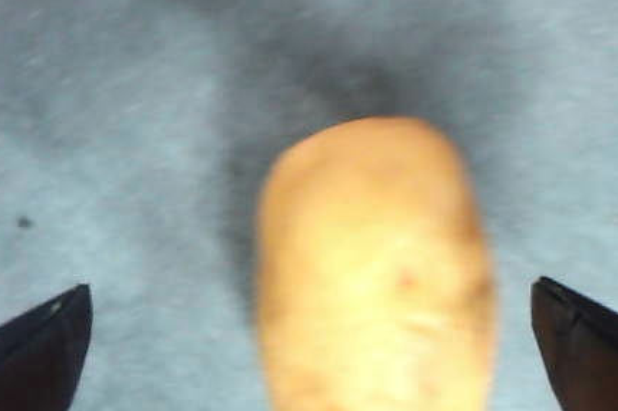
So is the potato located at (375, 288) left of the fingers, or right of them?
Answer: right
